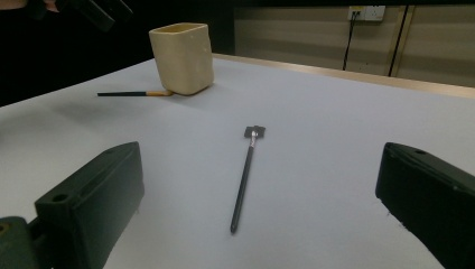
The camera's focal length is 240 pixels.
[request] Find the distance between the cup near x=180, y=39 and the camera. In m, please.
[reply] 0.386
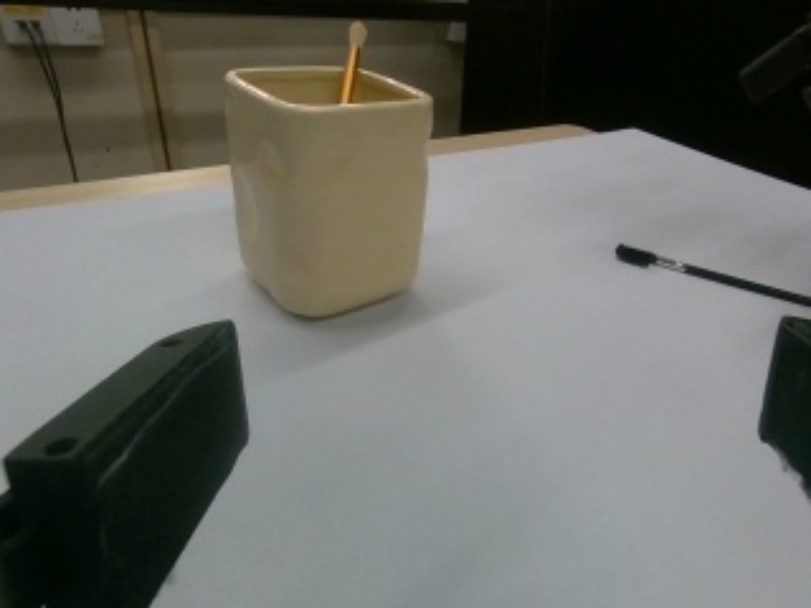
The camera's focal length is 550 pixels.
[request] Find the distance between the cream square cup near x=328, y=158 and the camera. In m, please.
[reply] 0.238
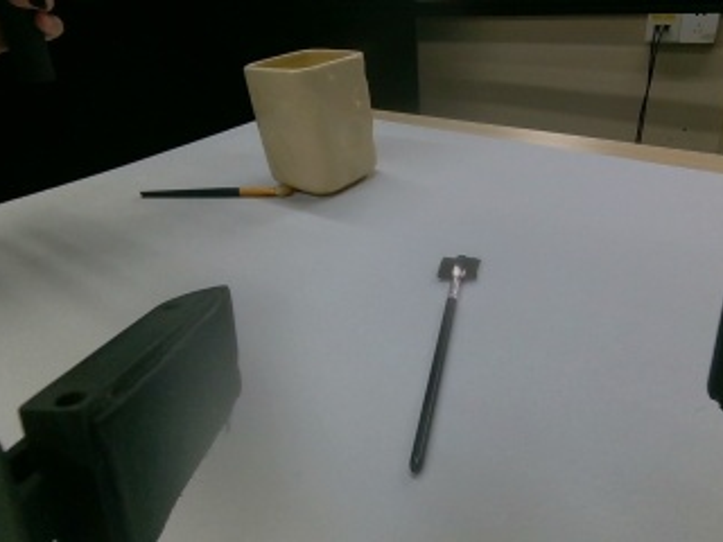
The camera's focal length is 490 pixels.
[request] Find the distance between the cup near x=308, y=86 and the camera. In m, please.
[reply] 0.387
